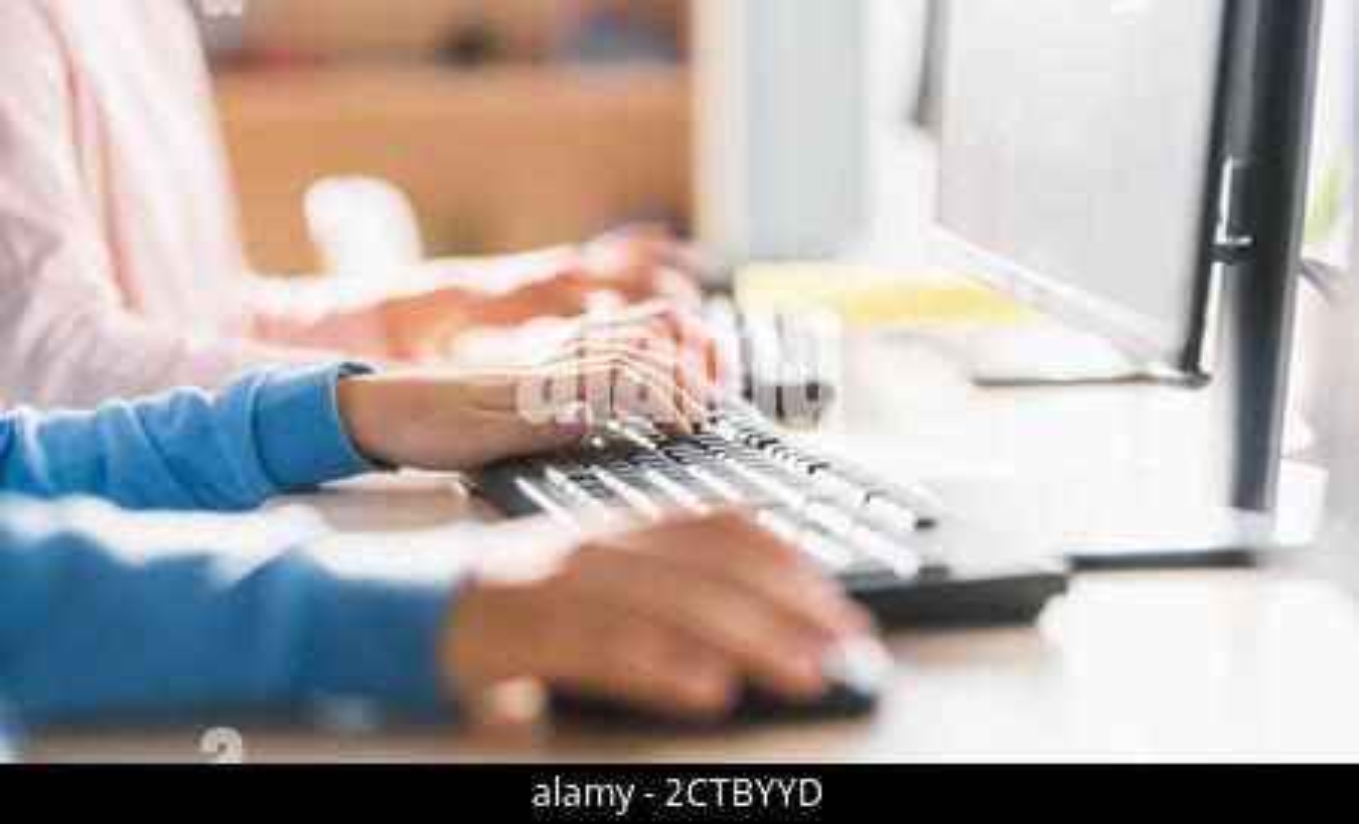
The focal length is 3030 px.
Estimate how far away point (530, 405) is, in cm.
125.8
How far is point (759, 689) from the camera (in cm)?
92.1
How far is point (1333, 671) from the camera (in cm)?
100.7
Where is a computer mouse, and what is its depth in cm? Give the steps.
Location: (756, 704)
Edges: (554, 710), (892, 674)
Span in the image = √((892 - 554)² + (710 - 674)²) = 340 px
Real span ≈ 10.5 cm
Distance = focal length · real span / span in the image = 3030 · 10.5 / 340 = 93.6 cm
